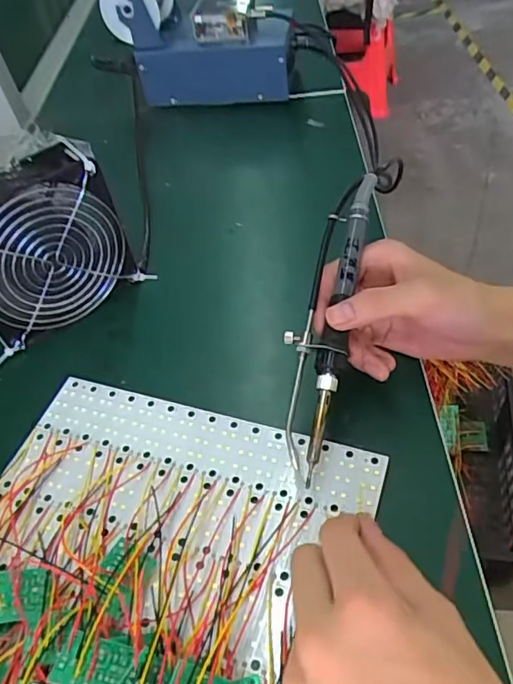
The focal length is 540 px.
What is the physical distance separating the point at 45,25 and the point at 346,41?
1.21 meters

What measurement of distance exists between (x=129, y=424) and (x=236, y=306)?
13.7 centimetres

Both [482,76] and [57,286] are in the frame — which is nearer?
[57,286]

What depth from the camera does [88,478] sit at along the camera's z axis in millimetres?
352

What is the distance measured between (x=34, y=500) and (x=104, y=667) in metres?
0.13

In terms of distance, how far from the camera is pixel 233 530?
0.31 metres

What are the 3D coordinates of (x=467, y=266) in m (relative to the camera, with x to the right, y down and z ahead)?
(0.592, -0.211, 1.506)

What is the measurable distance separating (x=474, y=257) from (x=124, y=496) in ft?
4.67

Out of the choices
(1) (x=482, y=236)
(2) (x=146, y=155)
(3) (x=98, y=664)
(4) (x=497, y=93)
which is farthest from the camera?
(4) (x=497, y=93)

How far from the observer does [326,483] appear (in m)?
0.33

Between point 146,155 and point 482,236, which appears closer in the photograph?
point 146,155

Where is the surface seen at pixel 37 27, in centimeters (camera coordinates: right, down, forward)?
(-54.5, -78.4, 138.8)

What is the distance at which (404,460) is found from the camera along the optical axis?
0.33 meters

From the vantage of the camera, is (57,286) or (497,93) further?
(497,93)

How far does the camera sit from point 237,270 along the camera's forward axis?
492 millimetres

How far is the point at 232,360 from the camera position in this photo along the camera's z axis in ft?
1.37

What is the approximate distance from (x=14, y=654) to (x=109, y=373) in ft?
0.63

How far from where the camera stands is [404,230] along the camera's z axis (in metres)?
1.55

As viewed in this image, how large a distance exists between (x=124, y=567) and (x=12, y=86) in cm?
59.9

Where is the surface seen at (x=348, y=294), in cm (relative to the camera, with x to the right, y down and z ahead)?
(5.9, -3.0, 34.4)

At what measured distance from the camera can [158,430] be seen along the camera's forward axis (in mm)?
370

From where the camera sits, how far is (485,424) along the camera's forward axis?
1.13m

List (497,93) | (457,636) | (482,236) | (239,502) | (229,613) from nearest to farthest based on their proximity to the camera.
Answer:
(457,636) < (229,613) < (239,502) < (482,236) < (497,93)
